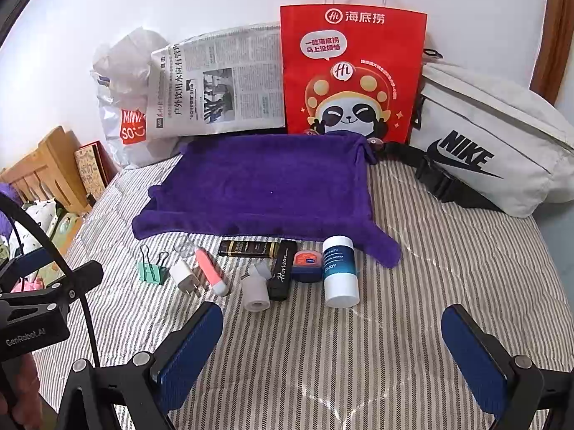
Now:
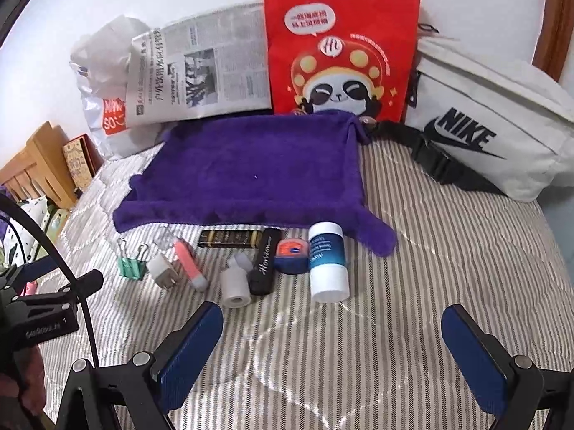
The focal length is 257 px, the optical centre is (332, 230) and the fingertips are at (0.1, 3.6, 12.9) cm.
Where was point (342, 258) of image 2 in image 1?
[352, 268]
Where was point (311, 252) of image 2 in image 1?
[325, 263]
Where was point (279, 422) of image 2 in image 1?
[294, 415]
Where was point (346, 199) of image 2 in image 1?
[356, 215]
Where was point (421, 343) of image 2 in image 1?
[423, 345]
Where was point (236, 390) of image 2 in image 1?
[255, 386]
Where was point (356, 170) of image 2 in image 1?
[365, 188]
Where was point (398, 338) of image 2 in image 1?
[402, 340]
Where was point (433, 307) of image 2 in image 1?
[434, 313]
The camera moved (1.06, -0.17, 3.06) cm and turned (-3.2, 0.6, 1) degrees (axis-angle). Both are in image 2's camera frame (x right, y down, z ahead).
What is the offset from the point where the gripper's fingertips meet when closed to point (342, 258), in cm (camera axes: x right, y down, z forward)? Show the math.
In image 1: (352, 268)
Lens distortion: small
With the camera's turn undone = (352, 268) rotated by (3.2, -0.6, -1) degrees = (350, 253)
Shift in x = 350 - 342 = 8 px, too small to triangulate
Depth by eye ≈ 24.2 cm
Right of the camera = (x - centre x) × depth / focal length = (342 - 332) × 24.2 / 257 = 0.9 cm
Down from the camera = (y - centre y) × depth / focal length = (258 - 230) × 24.2 / 257 = 2.6 cm
From the fingertips = (right, down, depth) - fingertips = (0.9, 2.6, 24.2) - (0.1, 3.6, 12.9) = (0.8, -1.0, 11.3) cm
If I closed now, would that point be between the fingertips? no
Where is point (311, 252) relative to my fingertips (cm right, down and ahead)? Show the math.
In image 1: (325, 263)
Lens distortion: small
With the camera's turn undone = (325, 263) rotated by (3.2, -0.6, -1) degrees = (323, 249)
Shift in x = 323 - 311 = 12 px
Pixels from centre = 323 - 332 = -9 px
Depth = (focal length × move right - pixels from centre × move ahead) / shift = (257 × 1.06 - (-9) × 3.06) / 12 = (272.42 - (-27.54)) / 12 = 299.96 / 12 = 25.0 cm
Right of the camera = (x - centre x) × depth / focal length = (311 - 332) × 25.0 / 257 = -2.0 cm
Down from the camera = (y - centre y) × depth / focal length = (252 - 230) × 25.0 / 257 = 2.1 cm
From the fingertips = (right, down, depth) - fingertips = (-2.0, 2.1, 25.0) - (0.1, 3.6, 12.9) = (-2.1, -1.5, 12.1) cm
If I closed now, would that point be between the fingertips? no
